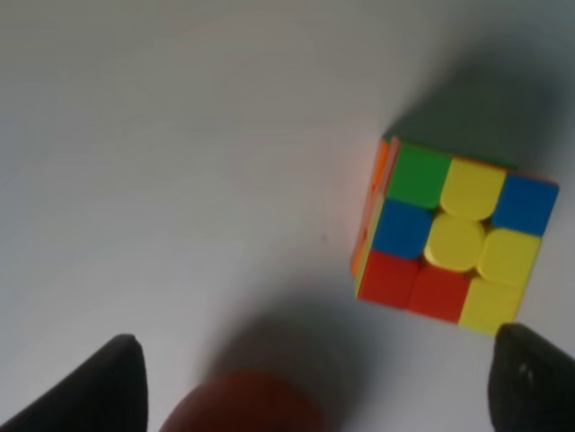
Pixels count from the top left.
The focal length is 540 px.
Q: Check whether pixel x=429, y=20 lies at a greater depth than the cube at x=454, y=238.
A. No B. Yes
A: B
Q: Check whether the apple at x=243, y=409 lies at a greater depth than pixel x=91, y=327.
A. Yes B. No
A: B
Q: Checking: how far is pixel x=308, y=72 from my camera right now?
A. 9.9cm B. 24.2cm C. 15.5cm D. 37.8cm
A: B
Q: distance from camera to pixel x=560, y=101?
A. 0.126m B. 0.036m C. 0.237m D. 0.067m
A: C
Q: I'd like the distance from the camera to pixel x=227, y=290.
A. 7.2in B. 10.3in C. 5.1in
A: B
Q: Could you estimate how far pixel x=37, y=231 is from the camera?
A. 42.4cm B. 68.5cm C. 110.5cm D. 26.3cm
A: D
